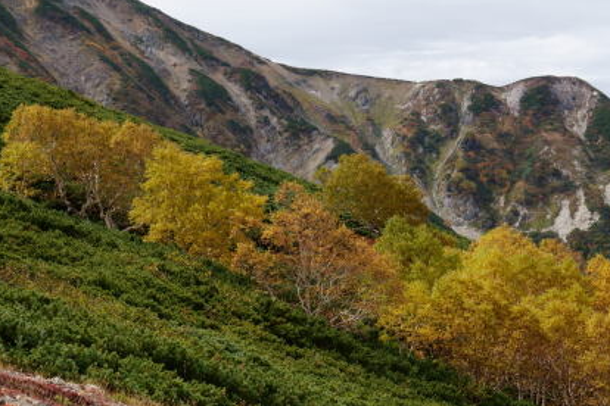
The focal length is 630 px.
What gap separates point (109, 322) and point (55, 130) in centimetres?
3284

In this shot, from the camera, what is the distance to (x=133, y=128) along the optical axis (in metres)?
56.5

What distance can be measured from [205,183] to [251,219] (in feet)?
20.4

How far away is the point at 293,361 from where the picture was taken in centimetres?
3282

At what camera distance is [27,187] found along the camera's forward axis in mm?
52012

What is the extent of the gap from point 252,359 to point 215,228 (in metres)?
21.2

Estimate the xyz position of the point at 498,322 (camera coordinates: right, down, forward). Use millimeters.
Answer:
(13035, 8076, 42096)

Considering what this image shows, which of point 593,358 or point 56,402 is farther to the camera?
point 593,358

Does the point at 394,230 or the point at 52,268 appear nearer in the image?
the point at 52,268

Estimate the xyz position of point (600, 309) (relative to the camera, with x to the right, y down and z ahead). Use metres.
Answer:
(29.16, 10.56, 61.27)

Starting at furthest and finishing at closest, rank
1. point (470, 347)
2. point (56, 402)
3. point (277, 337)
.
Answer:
point (470, 347) → point (277, 337) → point (56, 402)

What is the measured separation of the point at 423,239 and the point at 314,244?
17.1 meters

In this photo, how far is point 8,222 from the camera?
120 feet

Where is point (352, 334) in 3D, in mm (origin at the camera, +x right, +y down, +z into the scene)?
(3266, 8909, 42859)

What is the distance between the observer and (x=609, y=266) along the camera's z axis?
223 feet

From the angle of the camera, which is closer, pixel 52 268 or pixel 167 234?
pixel 52 268

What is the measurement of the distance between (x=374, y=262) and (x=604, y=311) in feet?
99.7

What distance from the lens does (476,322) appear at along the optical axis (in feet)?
136

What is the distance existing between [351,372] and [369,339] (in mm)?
8144

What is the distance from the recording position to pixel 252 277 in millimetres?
45962

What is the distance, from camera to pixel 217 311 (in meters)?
35.8

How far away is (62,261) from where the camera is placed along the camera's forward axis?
3440 cm

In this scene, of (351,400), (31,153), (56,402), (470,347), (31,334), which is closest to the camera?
(56,402)
